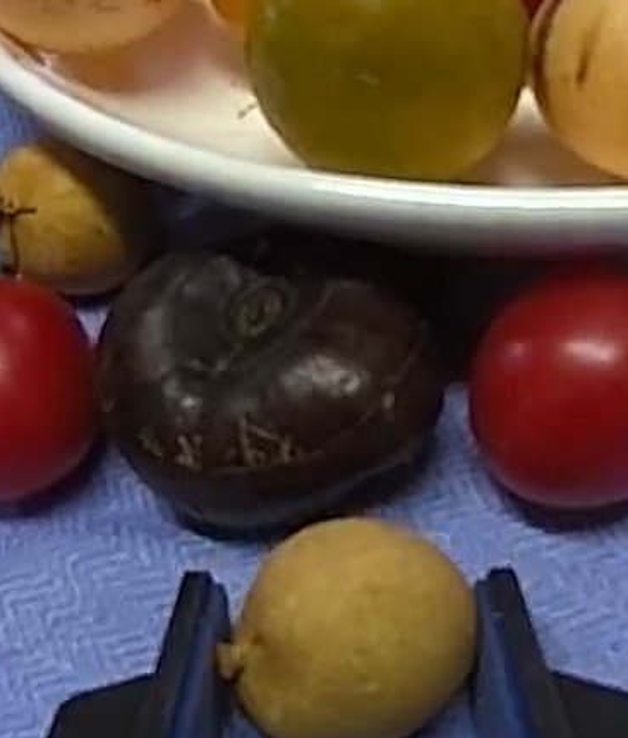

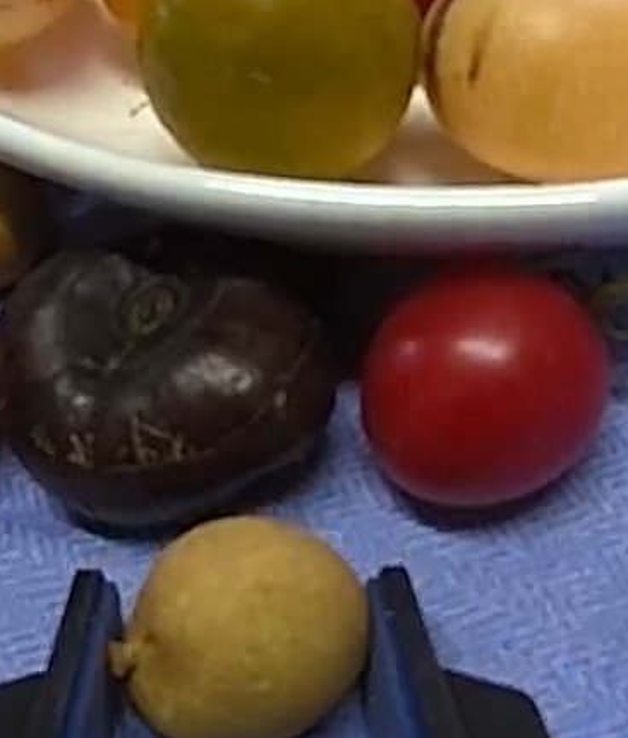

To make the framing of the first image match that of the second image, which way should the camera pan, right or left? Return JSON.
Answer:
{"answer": "right"}
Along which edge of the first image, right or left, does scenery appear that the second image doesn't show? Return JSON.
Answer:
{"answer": "left"}
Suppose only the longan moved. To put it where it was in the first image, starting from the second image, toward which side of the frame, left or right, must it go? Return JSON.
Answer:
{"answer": "right"}
